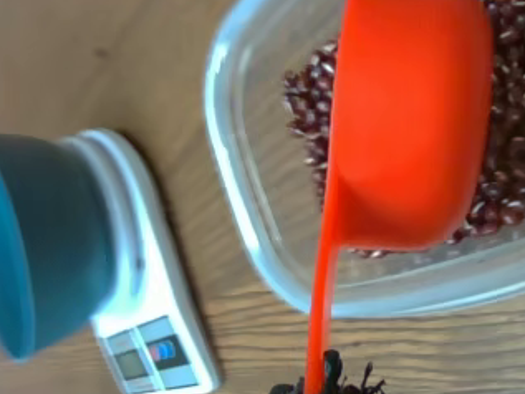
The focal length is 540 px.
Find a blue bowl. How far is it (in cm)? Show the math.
Position in the image: (30, 211)
Endpoints: (9, 134), (62, 336)
Span in the image = √((62 - 9)² + (336 - 134)²) = 209 px
True span ≈ 13.8 cm
Depth = focal length × true span / span in the image = 540 × 13.8 / 209 = 35.7 cm
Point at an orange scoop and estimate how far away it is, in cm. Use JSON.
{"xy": [413, 73], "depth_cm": 9.5}
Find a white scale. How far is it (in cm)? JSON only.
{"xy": [144, 320], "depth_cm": 40.8}
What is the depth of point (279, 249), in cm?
20.4
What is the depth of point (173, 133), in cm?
37.4
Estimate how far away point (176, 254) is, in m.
0.40
